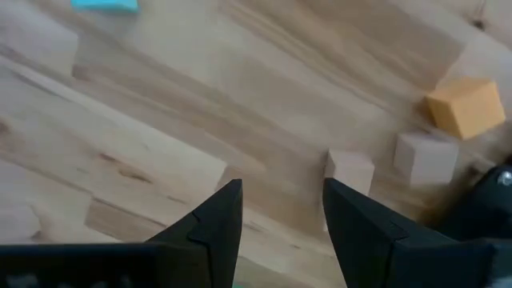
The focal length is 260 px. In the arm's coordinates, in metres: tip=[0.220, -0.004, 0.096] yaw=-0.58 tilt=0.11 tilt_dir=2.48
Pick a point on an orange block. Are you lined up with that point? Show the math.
Orange block: pixel (466, 106)
Where the gripper would land: (287, 121)
Gap right in the picture ≈ 0.119 m
Gap up in the picture ≈ 0.021 m
Picture right, in the arm's axes = (cos(yaw), sin(yaw)) = (cos(-0.58), sin(-0.58)) = (0.836, -0.548)
Picture up, in the arm's axes = (-sin(yaw), cos(yaw)) = (0.548, 0.836)
Move = gap right × picture right + gap up × picture up = 0.119 × (0.836, -0.548) + 0.021 × (0.548, 0.836) = (0.111, -0.048) m
Goal = tip + move = (0.220, -0.004) + (0.111, -0.048) = (0.331, -0.052) m
Distance to move = √(0.111² + (-0.048)²) = 0.121 m
Lined up (within 0.02 m)? 0.121 ≥ 0.02, so no
